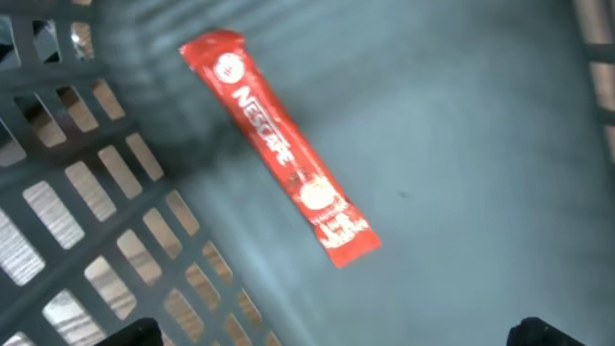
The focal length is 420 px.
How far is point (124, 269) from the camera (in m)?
0.18
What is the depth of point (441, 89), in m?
0.23
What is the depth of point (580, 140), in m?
0.24
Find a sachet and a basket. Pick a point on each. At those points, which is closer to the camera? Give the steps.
Sachet: at (279, 145), depth ≈ 23.9 cm
Basket: at (34, 219), depth ≈ 14.5 cm
Depths: 14.5 < 23.9
Closer to the camera: basket
